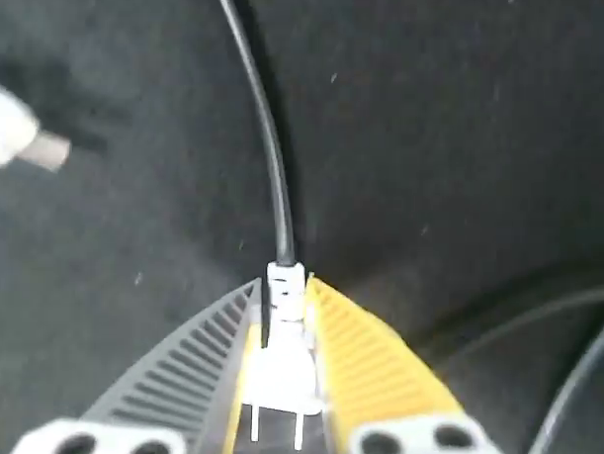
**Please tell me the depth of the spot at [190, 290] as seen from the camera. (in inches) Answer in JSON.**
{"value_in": 4.7}

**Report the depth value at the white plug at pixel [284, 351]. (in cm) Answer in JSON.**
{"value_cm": 12.1}

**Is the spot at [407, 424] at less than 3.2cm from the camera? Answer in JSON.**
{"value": false}

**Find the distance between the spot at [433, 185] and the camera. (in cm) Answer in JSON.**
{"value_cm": 10.5}

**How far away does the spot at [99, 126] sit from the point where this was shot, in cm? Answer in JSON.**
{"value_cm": 10.1}

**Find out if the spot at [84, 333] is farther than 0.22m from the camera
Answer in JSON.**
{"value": false}

